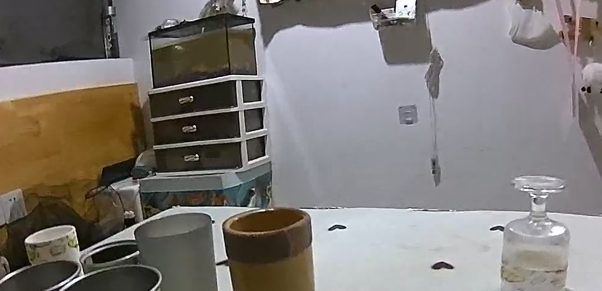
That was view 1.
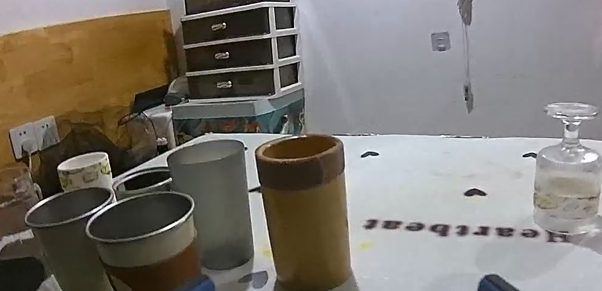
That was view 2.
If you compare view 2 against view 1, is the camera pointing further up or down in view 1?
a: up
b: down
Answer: a
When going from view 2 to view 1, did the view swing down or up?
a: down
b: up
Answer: b
